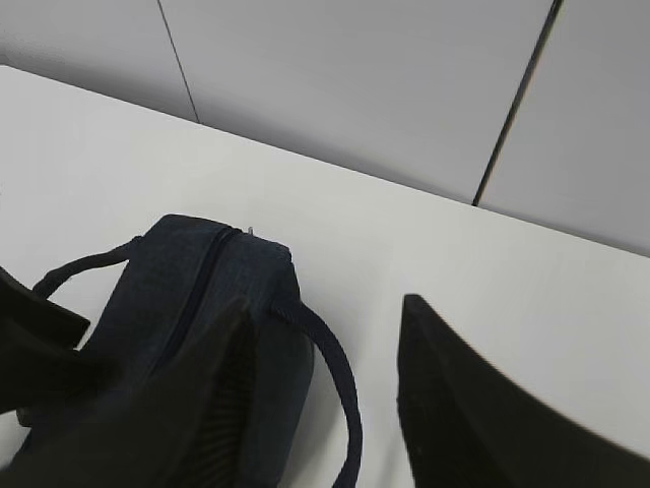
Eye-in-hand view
(1) how far away is the spot at pixel (306, 258) from the camera in this shot
Measure in centimetres. Number only.
Solution: 52.7
(2) What's the 3D distance the spot at pixel (362, 257) to the spot at pixel (238, 62)? Measure in centimetres. Number only.
Solution: 24.6
(3) Does the spot at pixel (441, 339) appear closer to the camera than the spot at pixel (475, 138) in this picture? Reply YES or NO.
Solution: YES
(4) If you measured from the camera, would the spot at pixel (516, 31) or the spot at pixel (101, 428) be closer?
Solution: spot at pixel (101, 428)
